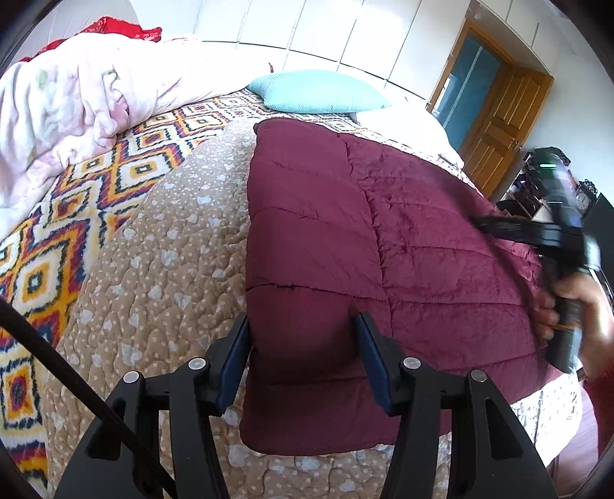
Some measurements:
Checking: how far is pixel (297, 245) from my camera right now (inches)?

5.7 in

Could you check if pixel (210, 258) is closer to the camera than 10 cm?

no

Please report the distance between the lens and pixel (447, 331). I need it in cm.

14.8 cm

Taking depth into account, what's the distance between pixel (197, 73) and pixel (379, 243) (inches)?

24.7 in

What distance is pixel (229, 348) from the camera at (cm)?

8.6 cm

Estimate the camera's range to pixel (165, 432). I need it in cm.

10.1 cm

